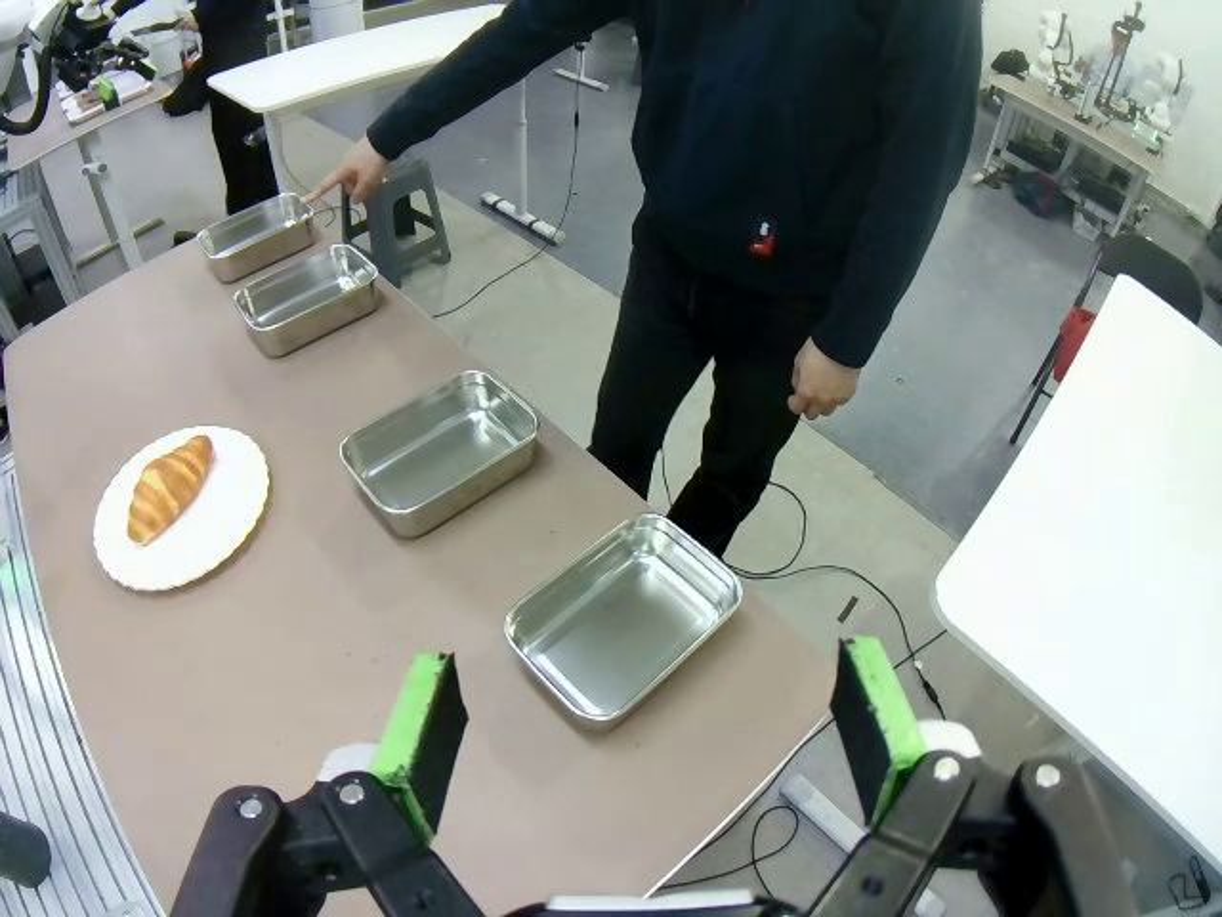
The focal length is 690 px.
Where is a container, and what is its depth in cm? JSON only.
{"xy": [604, 631], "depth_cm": 60.2}
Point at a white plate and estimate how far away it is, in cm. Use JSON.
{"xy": [214, 526], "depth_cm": 63.7}
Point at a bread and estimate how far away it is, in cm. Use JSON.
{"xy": [172, 478], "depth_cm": 63.8}
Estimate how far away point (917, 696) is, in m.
1.452
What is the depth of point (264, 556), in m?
0.628
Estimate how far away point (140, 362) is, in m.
0.810
